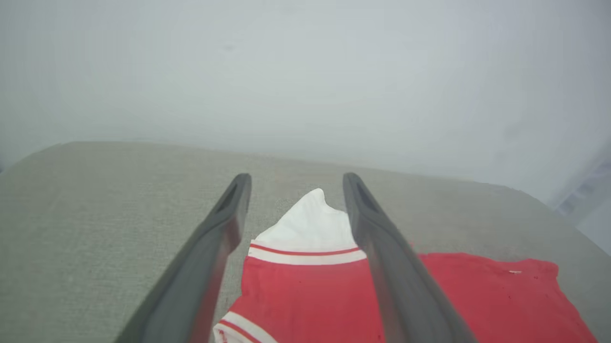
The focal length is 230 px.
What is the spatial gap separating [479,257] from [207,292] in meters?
0.40

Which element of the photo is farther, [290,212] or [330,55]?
[330,55]

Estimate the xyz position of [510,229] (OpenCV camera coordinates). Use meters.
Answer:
(0.371, 0.122, 0.408)

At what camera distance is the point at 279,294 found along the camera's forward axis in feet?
0.76

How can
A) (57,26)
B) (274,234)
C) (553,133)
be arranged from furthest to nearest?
1. (553,133)
2. (57,26)
3. (274,234)

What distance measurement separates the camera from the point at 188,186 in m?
0.34

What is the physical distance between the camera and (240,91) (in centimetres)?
54.5

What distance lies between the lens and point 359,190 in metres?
0.09

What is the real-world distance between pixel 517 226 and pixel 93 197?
68.6 centimetres

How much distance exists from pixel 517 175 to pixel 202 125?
3.374ft

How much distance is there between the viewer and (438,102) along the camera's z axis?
2.022ft

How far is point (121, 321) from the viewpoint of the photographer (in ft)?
0.62

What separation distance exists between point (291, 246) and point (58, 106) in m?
0.65

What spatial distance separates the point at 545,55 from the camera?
584 mm

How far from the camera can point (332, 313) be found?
227 millimetres

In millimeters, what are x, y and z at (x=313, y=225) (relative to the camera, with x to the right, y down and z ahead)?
(12, 83, 307)

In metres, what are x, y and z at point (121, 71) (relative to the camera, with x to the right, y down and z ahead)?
(-0.399, -0.198, 0.498)

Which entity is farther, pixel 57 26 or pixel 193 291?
pixel 57 26

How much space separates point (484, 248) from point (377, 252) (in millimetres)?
393

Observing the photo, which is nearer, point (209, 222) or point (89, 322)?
point (209, 222)

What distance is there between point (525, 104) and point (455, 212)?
50.4 cm

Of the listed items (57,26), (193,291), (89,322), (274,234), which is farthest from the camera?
(57,26)

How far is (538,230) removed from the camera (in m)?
0.43
